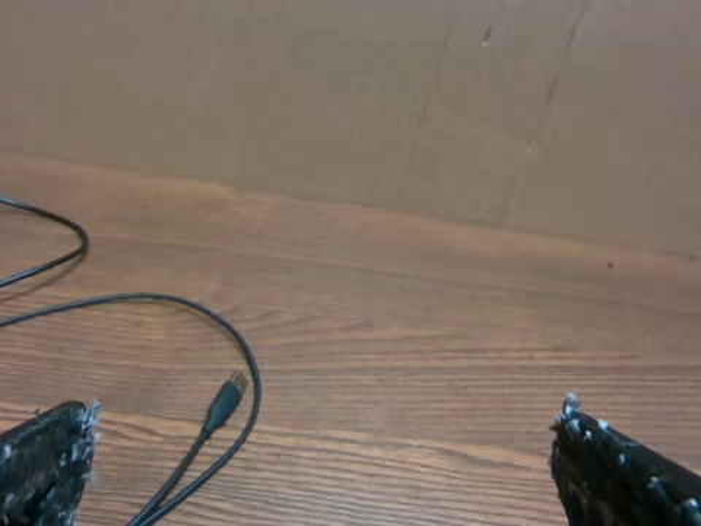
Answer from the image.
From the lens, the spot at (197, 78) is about 54.4 cm away.
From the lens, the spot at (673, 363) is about 45.8 cm away.
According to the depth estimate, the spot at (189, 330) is 35.7 cm from the camera.
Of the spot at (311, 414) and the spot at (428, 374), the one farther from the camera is the spot at (428, 374).
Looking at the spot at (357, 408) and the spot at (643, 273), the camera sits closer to the spot at (357, 408).
